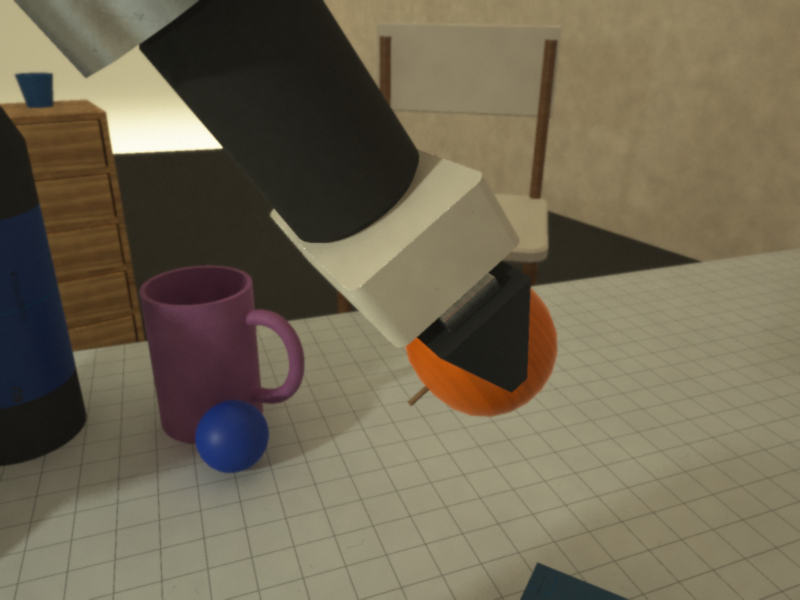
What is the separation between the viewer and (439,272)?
18.7 centimetres

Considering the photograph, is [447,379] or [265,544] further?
[265,544]

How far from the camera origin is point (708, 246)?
8.063ft

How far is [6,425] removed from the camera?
0.375 meters

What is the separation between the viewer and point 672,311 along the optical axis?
0.604 meters

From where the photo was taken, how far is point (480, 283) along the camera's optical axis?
19.4 centimetres

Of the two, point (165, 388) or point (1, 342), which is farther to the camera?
point (165, 388)

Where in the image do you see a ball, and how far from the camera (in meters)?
(232, 436), 0.359 meters

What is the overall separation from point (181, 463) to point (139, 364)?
0.140m

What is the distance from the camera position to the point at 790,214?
2.178 meters

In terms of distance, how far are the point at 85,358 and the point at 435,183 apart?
16.34 inches

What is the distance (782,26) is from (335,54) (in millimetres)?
2434

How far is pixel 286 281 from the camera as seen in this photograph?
2243mm

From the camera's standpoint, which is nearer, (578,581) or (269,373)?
(578,581)

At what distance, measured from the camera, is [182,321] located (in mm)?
371

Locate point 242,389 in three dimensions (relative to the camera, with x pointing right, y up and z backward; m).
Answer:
(-0.101, -0.058, -0.406)

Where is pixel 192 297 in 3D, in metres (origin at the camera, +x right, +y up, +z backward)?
(-0.142, 0.002, -0.431)

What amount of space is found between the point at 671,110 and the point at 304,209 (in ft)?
8.599
